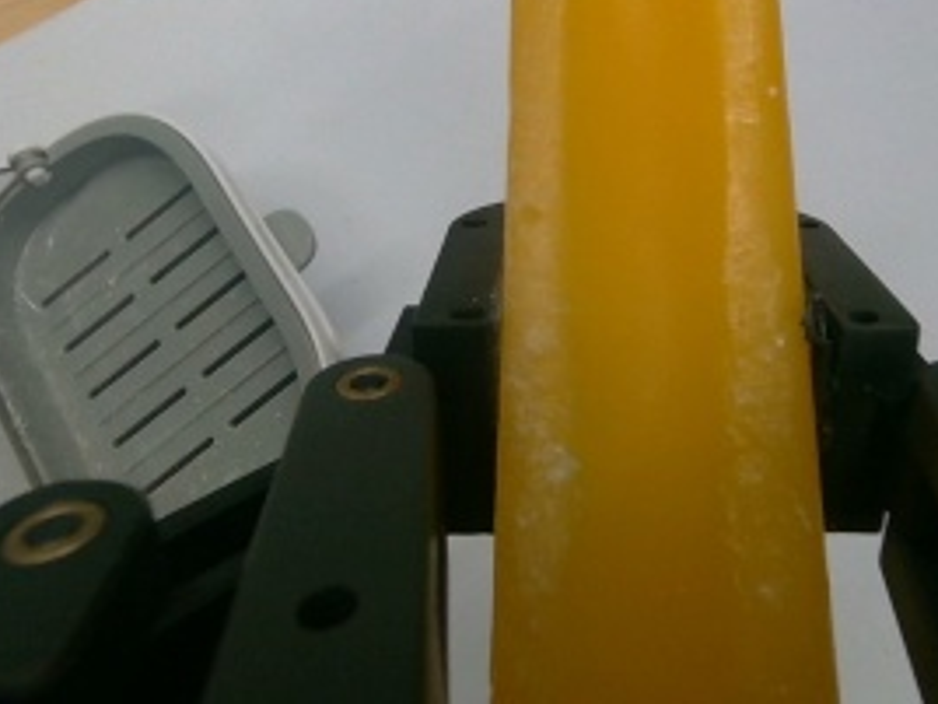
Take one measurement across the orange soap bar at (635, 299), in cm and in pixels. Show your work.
True span ≈ 3.2 cm
Edges: (505, 299), (803, 299)
Span in pixels = 803 − 505 = 298 px
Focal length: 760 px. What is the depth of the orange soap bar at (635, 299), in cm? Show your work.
Distance = focal length × true span / span in pixels = 760 × 3.2 / 298 = 8.2 cm
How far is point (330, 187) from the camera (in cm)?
26.3
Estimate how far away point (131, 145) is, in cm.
21.5
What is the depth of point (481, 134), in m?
0.272
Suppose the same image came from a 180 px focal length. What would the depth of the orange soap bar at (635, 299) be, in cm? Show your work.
Distance = focal length × true span / span in pixels = 180 × 3.2 / 298 = 1.9 cm
